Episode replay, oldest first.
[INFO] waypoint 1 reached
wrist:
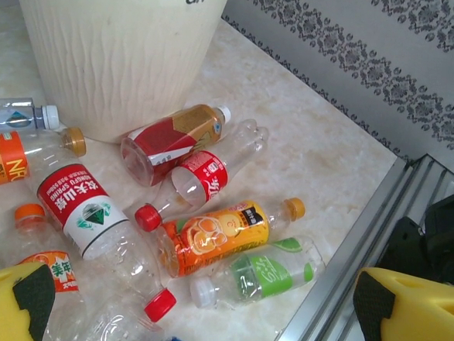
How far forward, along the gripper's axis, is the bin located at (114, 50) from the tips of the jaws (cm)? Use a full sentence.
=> The along-axis distance from the fingertips to the bin located at (114, 50) works out to 25.8cm.
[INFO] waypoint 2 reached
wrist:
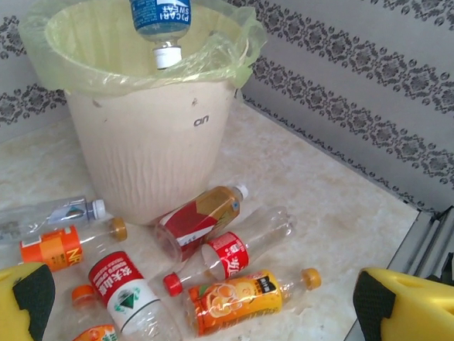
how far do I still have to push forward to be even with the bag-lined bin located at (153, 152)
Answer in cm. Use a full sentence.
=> Projected onto the approach axis, the distance from the fingertips to the bag-lined bin located at (153, 152) comes to 29.3cm.
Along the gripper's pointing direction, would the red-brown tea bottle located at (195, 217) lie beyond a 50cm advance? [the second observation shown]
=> No
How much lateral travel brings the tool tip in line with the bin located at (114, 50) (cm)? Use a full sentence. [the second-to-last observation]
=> Laterally, the bin located at (114, 50) lies away from the gripper tips by 9.1cm left.
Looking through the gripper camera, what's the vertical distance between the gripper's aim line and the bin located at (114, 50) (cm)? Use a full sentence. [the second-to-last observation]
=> In the gripper frame, the vertical correction needed to align with the bin located at (114, 50) is 4.5cm up.
